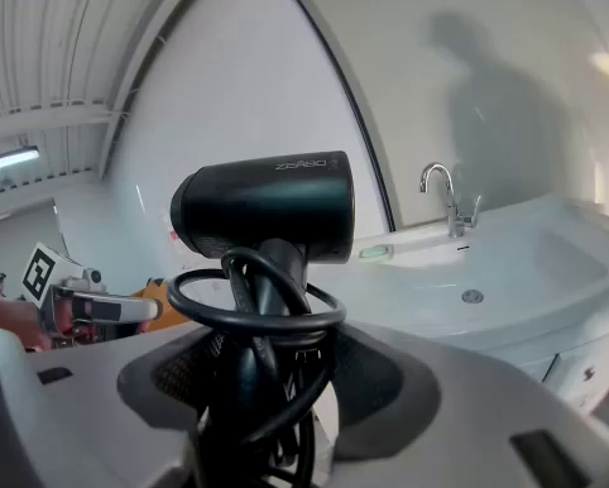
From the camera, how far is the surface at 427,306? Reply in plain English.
The depth of the surface at 427,306 is 44.4 cm.
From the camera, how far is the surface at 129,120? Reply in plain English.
The depth of the surface at 129,120 is 126.0 cm.
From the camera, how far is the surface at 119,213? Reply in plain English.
The depth of the surface at 119,213 is 220.7 cm.
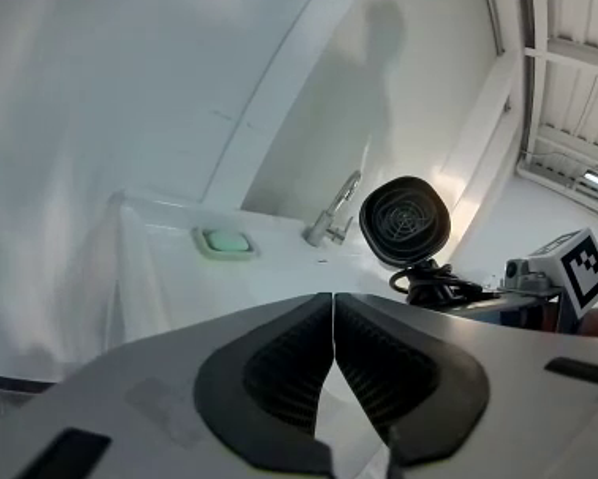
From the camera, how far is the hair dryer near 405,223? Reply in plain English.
The depth of the hair dryer near 405,223 is 18.0 cm.
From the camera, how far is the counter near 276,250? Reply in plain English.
The depth of the counter near 276,250 is 60.3 cm.
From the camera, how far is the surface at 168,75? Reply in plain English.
The depth of the surface at 168,75 is 31.5 cm.
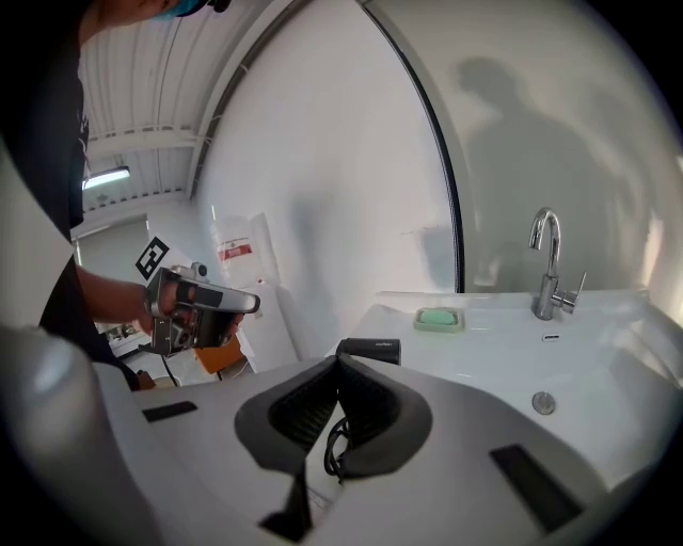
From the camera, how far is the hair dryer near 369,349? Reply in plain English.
The depth of the hair dryer near 369,349 is 26.6 cm.
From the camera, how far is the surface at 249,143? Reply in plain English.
The depth of the surface at 249,143 is 82.5 cm.
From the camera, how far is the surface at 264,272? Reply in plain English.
The depth of the surface at 264,272 is 98.3 cm.
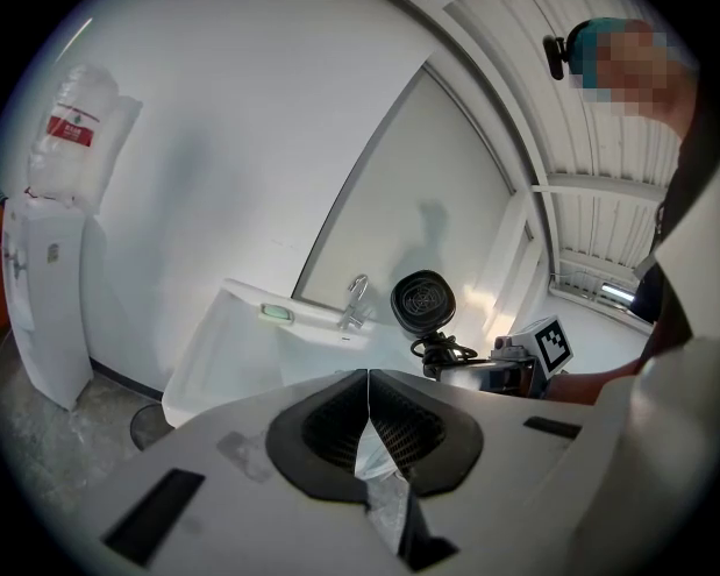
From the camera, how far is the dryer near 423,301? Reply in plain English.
The depth of the dryer near 423,301 is 19.5 cm.
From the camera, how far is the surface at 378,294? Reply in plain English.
The depth of the surface at 378,294 is 103.6 cm.
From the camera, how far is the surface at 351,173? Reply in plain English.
The depth of the surface at 351,173 is 73.9 cm.
